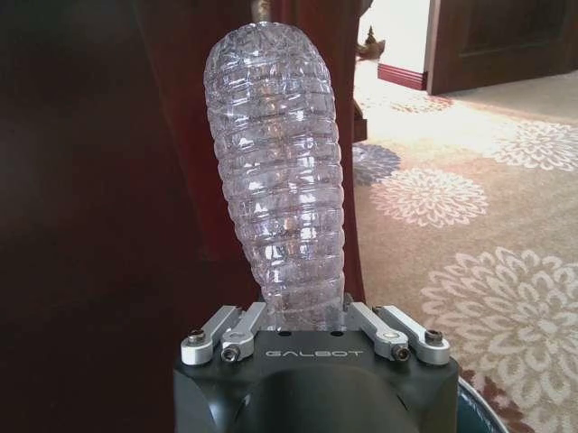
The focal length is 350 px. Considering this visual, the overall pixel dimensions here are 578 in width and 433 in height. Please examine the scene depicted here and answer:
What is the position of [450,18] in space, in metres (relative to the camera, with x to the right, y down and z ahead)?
(0.755, -0.914, 1.589)

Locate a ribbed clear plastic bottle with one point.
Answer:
(278, 180)

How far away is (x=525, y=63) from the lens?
175.7 centimetres

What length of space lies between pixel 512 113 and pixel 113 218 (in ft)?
5.172

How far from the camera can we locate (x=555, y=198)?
952 mm

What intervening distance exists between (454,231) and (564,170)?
493 millimetres

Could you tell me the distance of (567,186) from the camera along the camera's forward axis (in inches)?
39.17

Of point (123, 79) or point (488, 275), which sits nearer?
point (123, 79)

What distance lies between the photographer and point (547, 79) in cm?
176.7

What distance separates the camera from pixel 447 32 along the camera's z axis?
1621mm

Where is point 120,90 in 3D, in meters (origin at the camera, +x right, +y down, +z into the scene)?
(-0.274, -0.215, 0.587)

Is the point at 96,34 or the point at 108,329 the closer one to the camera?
the point at 96,34

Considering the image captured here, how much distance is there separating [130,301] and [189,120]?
388 millimetres

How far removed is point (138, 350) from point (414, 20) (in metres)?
1.918

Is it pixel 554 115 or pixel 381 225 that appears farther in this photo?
pixel 554 115

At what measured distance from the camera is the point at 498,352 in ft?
1.989

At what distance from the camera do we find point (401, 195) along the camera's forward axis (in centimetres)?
104.3

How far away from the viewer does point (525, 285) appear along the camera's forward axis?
719 millimetres
